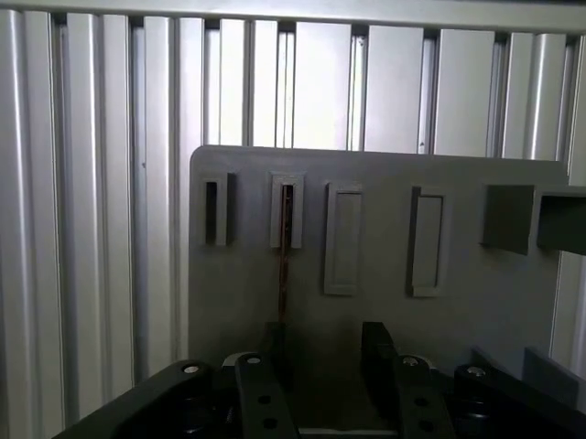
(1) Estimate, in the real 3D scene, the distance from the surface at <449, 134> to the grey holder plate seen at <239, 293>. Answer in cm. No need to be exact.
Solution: roughly 14cm
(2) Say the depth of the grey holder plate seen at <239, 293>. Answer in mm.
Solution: It's roughly 196mm from the lens.
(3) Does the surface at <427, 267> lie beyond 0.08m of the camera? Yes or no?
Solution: yes
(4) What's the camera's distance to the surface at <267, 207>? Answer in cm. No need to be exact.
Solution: It's 19cm away.
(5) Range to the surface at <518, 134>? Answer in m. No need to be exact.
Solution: Close to 0.20m.
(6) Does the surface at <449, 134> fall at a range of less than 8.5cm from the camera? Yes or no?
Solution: no
